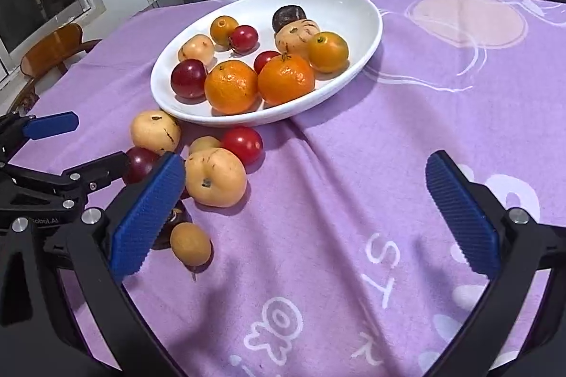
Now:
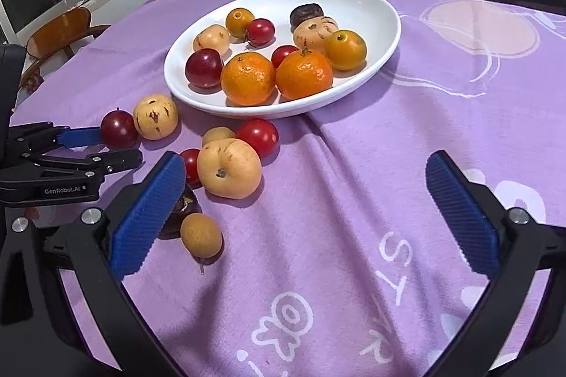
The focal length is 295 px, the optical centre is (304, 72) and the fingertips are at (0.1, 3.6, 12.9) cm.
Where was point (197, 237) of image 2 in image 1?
[187, 246]
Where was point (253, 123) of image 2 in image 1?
[237, 131]
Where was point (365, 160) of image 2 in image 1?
[351, 162]
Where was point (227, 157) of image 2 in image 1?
[210, 167]
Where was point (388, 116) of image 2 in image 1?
[374, 116]
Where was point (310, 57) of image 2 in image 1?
[290, 62]
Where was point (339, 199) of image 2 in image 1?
[323, 203]
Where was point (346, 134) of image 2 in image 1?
[330, 137]
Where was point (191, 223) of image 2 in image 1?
[180, 233]
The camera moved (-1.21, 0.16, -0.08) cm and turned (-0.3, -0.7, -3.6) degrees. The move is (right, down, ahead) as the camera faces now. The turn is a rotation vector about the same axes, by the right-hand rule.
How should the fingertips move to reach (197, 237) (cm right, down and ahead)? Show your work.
In image 1: (187, 246)
Lens distortion: too large to triangulate
Estimated depth ≈ 14.4 cm
Right of the camera ≈ -6.2 cm
Down from the camera ≈ 9.6 cm
From the fingertips = (right, down, depth) − fingertips = (-6.2, 9.6, 14.4) − (0.1, 3.6, 12.9) = (-6.3, 6.0, 1.5) cm
Would the fingertips close on that exact spot? no
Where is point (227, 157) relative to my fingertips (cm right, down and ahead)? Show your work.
In image 1: (210, 167)
Lens distortion: too large to triangulate
Estimated depth ≈ 17.7 cm
Right of the camera ≈ -4.9 cm
Down from the camera ≈ 5.4 cm
From the fingertips = (right, down, depth) − fingertips = (-4.9, 5.4, 17.7) − (0.1, 3.6, 12.9) = (-5.0, 1.8, 4.8) cm
Would the fingertips close on that exact spot? no
